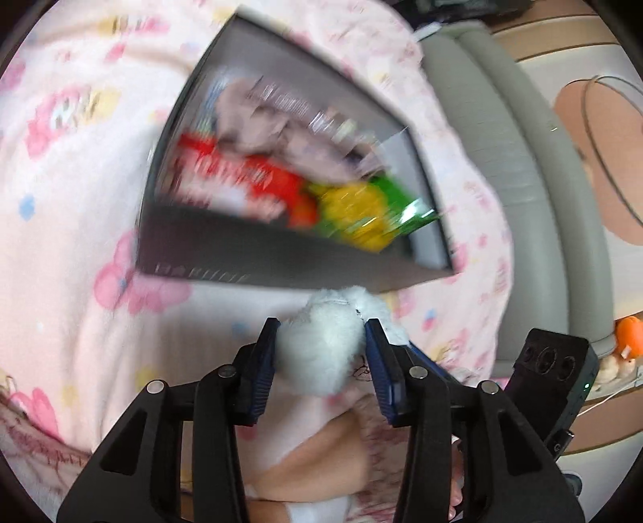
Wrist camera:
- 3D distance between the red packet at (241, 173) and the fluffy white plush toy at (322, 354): 141 mm
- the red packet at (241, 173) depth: 172 mm
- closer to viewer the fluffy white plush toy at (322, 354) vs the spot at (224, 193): the fluffy white plush toy at (322, 354)
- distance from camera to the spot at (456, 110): 704 mm
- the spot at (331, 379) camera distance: 100 mm
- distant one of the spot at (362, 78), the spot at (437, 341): the spot at (362, 78)
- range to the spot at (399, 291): 333 mm
